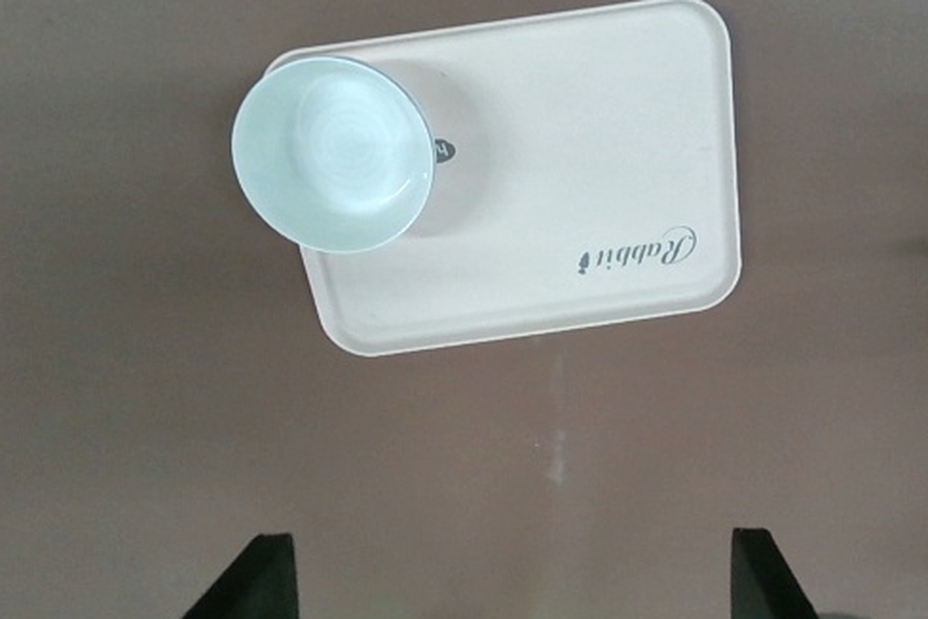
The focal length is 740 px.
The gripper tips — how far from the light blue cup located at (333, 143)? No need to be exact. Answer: 15 in
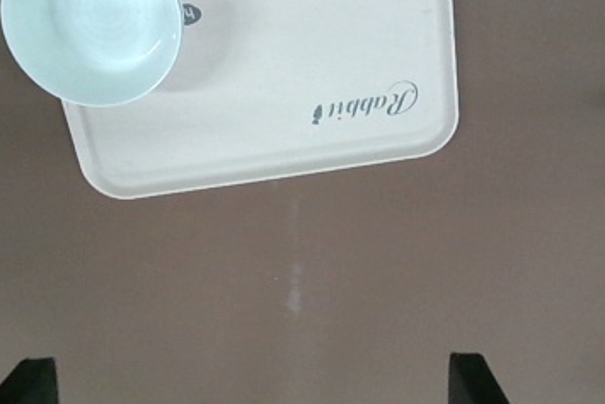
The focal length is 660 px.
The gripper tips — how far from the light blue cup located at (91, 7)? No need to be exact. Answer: 15 in
